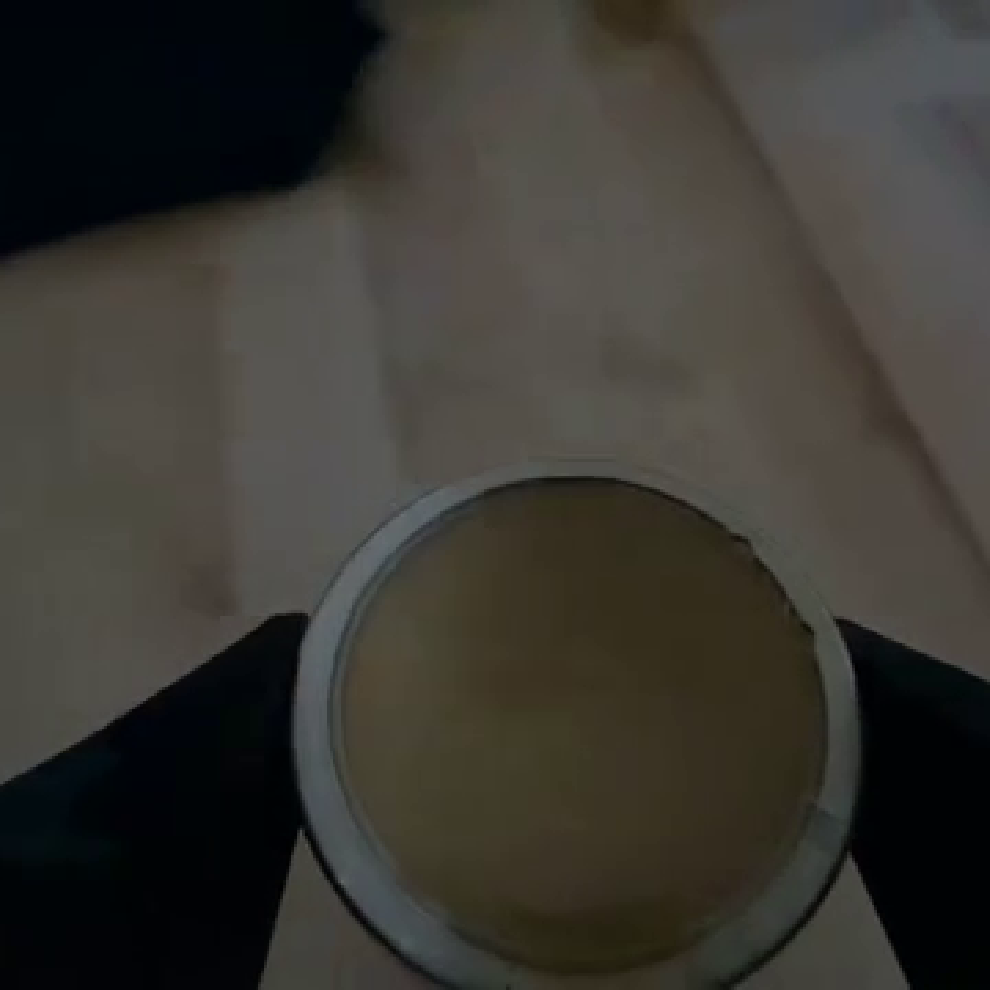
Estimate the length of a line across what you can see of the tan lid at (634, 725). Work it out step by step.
Real size ≈ 5.6 cm
Endpoints: (292, 725), (859, 725)
Size in the image = 859 − 292 = 567 px
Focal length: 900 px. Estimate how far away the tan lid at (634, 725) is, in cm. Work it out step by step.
Distance = focal length × real size ÷ size in the image = 900 × 5.6 ÷ 567 = 8.9 cm
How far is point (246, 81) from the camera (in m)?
0.302
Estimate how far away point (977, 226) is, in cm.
28.0
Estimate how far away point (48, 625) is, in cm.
22.0
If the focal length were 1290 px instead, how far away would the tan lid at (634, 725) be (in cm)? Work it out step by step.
Distance = focal length × real size ÷ size in the image = 1290 × 5.6 ÷ 567 = 12.7 cm
